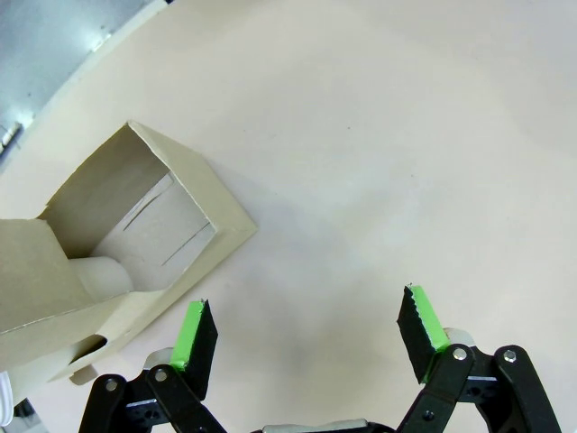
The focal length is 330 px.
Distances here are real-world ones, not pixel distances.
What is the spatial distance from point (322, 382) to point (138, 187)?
0.209 meters

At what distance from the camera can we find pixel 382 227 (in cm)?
23.1

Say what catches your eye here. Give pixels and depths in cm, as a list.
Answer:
- brown cardboard carrier (118,244): 26.0 cm

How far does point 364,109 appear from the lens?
0.777ft

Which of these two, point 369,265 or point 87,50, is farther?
point 87,50

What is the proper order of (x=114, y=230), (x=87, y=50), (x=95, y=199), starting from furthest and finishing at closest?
(x=87, y=50) > (x=114, y=230) > (x=95, y=199)

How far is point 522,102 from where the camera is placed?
0.217m

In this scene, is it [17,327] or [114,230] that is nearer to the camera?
[17,327]

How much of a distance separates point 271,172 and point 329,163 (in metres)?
0.044

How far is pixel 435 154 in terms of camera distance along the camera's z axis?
0.227m

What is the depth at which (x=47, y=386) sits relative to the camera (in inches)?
10.61

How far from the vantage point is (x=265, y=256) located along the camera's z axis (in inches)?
9.54

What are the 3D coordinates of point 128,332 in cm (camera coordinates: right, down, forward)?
(-12.2, 8.5, 22.0)

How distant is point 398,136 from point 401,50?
3.09 inches

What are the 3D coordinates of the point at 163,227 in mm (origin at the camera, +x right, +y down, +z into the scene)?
(-102, 5, 255)

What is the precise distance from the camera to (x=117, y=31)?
1.327 meters

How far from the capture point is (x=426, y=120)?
22.9 centimetres

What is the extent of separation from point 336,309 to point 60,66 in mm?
2006
